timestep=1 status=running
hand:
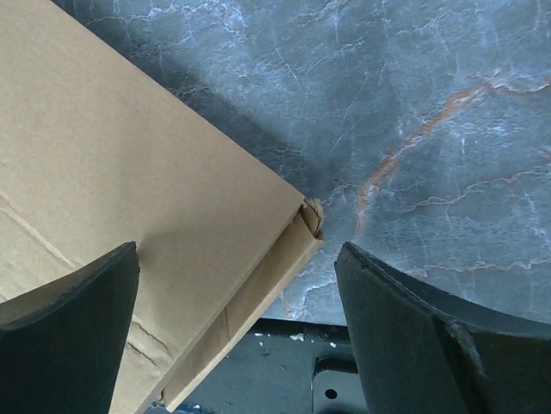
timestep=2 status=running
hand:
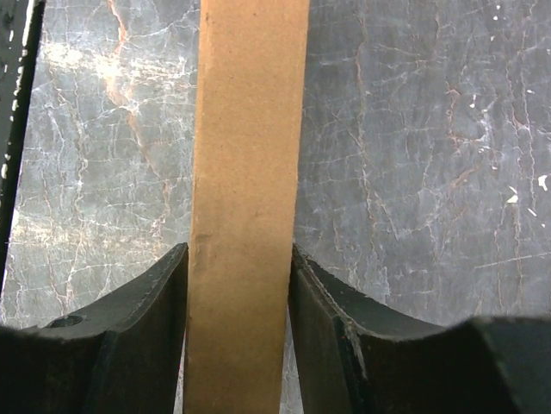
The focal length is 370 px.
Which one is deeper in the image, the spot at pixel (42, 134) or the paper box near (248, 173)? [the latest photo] spot at pixel (42, 134)
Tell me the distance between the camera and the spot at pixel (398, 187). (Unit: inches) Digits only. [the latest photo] 10.3
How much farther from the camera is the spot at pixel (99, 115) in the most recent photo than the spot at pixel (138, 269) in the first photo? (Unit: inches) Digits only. 3.2
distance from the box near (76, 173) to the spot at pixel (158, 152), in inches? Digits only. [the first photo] 1.4
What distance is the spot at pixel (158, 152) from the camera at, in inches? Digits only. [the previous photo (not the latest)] 6.0
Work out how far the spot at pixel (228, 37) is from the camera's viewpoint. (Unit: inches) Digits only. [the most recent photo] 4.0
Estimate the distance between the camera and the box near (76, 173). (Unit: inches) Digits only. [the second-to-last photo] 5.9
